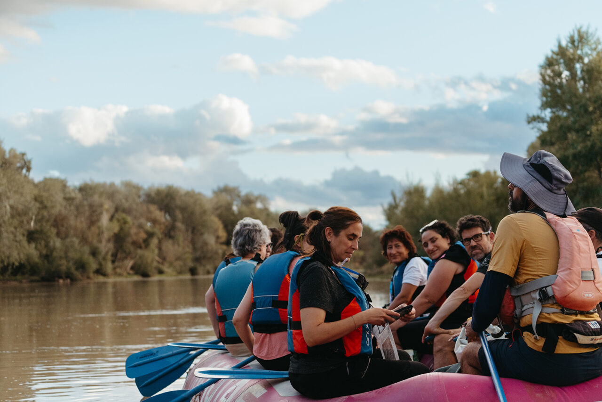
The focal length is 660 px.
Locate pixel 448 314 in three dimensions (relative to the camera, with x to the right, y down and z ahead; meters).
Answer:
(1.01, 0.77, 4.46)

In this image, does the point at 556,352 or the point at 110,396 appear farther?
the point at 110,396

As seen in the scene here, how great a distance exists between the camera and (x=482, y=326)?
11.0 feet

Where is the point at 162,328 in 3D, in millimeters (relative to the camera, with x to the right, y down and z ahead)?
(-3049, 2796, 14383)

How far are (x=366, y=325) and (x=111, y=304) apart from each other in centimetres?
2104

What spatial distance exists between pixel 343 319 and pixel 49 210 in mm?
42006

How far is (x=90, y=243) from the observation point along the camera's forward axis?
48.0 metres

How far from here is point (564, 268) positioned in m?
3.14

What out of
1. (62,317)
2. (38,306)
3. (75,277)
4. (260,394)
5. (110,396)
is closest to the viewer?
(260,394)

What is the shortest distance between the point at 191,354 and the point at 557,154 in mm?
23401

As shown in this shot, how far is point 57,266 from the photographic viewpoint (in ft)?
140

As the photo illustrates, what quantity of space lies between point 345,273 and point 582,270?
1.17 metres

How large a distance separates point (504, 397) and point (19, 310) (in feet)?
64.0

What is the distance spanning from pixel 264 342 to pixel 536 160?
7.43 ft

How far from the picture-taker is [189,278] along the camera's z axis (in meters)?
53.3

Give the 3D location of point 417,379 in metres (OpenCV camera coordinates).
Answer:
(0.62, 0.95, 3.49)

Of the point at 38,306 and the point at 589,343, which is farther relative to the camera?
the point at 38,306

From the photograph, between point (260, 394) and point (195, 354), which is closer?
point (260, 394)

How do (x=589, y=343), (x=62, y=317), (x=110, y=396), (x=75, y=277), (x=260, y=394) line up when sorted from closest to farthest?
1. (x=589, y=343)
2. (x=260, y=394)
3. (x=110, y=396)
4. (x=62, y=317)
5. (x=75, y=277)

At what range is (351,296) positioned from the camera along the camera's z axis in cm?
346

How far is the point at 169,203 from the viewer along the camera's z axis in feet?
206

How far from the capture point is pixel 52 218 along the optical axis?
42.6 m

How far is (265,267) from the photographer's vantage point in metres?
4.55
